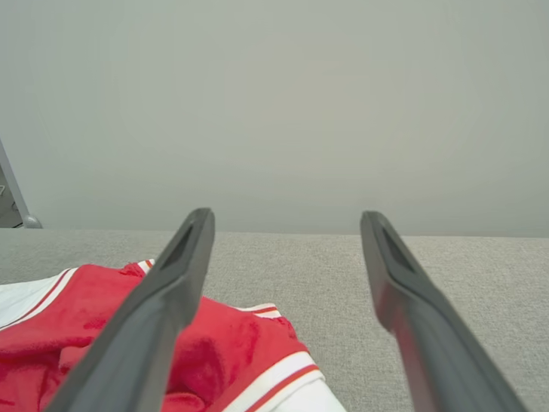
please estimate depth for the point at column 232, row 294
Roughly 34.9cm.
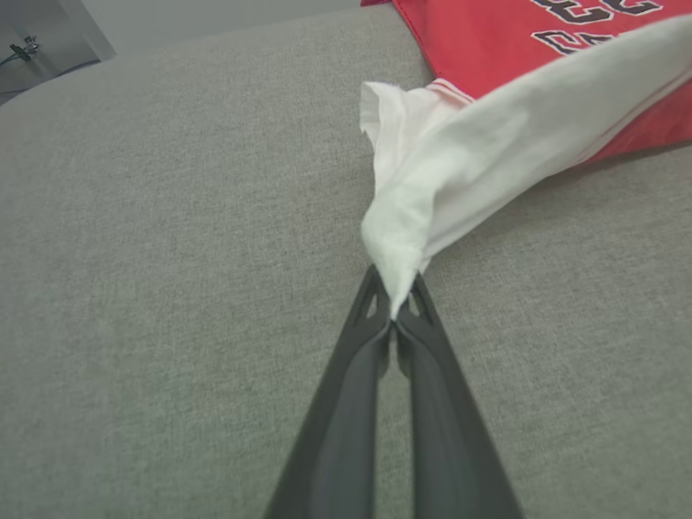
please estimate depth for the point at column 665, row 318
Roughly 12.8cm.
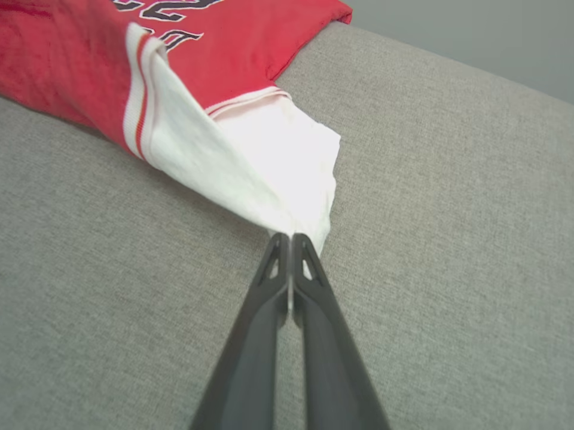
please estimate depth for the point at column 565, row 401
Roughly 14.4cm.
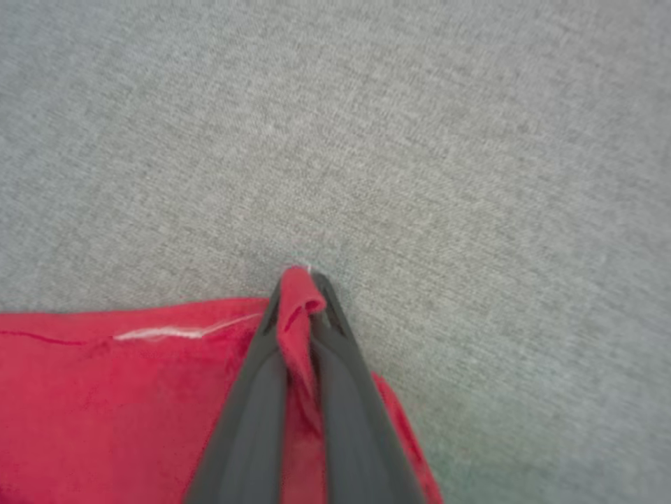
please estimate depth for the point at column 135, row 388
Roughly 9.2cm.
